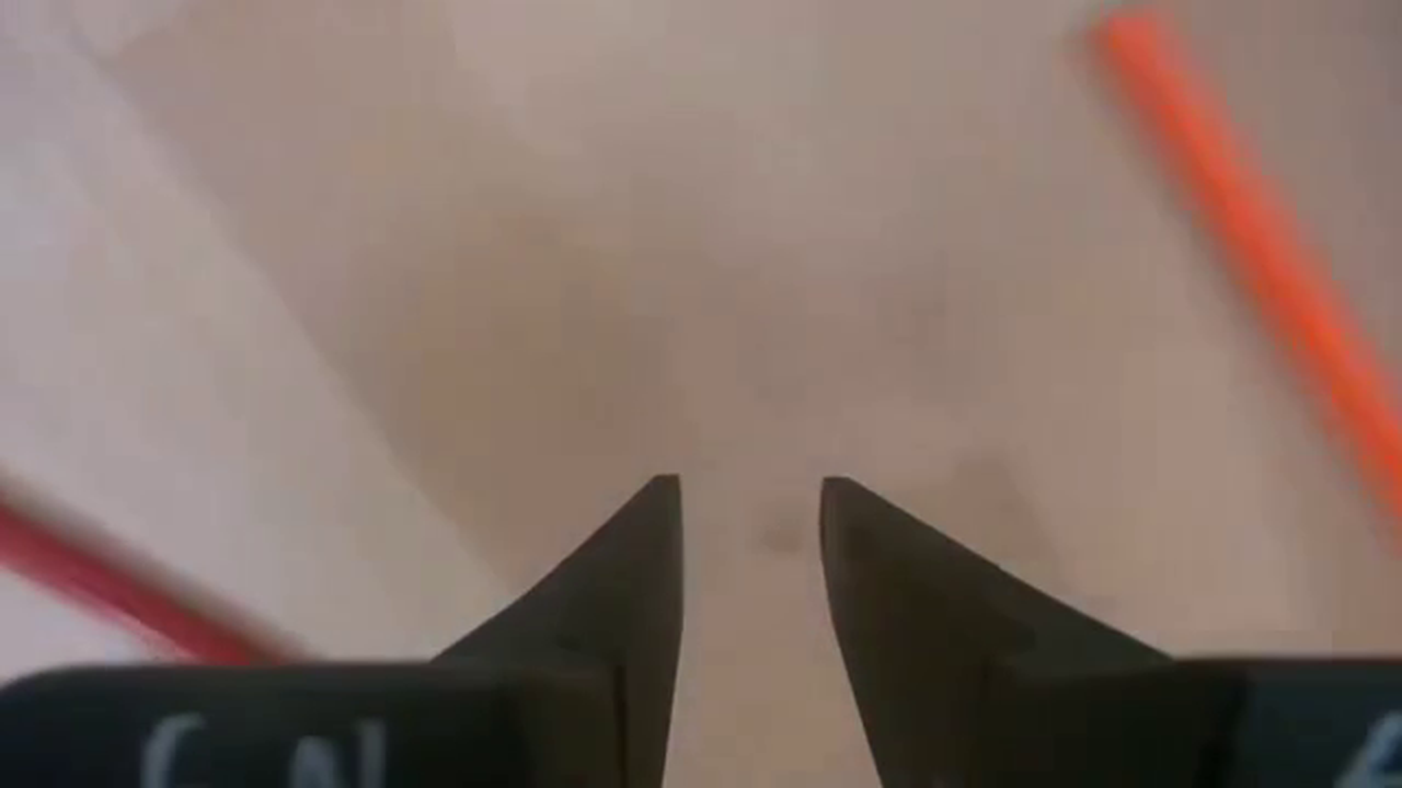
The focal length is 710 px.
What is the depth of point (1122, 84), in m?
0.120
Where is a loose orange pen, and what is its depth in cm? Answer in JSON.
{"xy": [1249, 209], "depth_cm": 12.6}
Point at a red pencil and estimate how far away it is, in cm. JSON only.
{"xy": [110, 581], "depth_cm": 13.0}
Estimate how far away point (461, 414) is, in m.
0.127
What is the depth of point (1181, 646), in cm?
15.1
